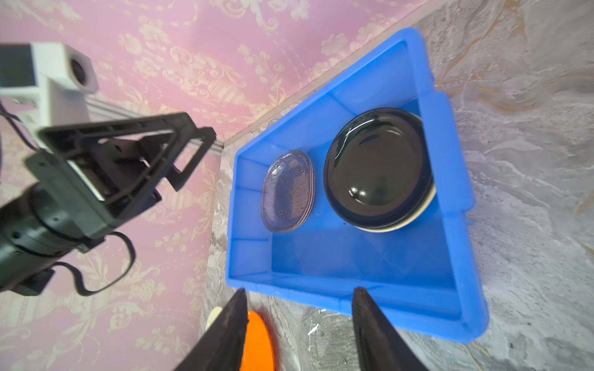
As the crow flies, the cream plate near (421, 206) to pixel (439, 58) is 18.3 centimeters.
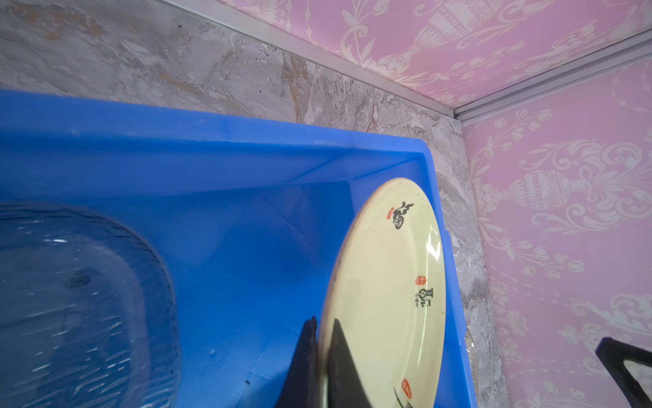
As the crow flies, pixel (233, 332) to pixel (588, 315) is 66.3 centimeters.
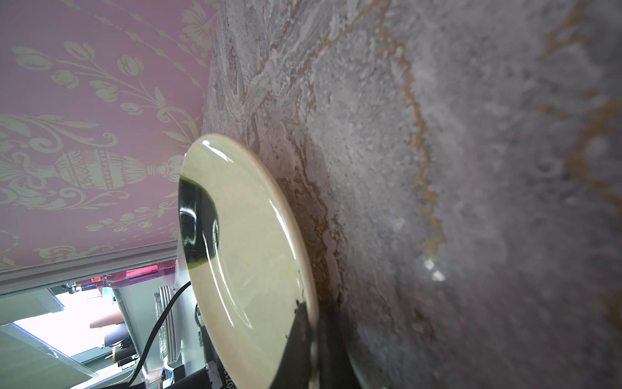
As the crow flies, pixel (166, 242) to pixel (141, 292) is 44.3 centimeters.
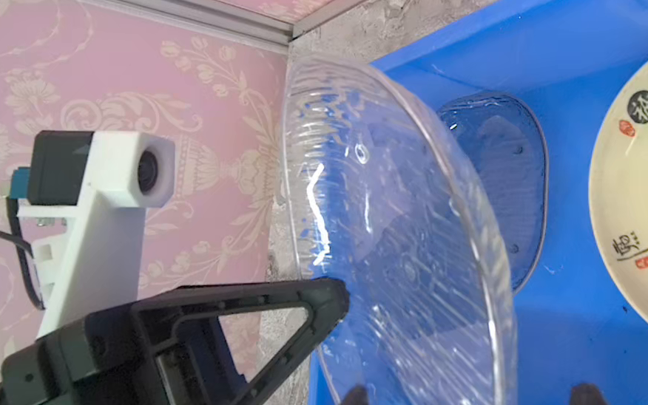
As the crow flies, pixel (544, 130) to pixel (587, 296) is 10.5 centimeters.
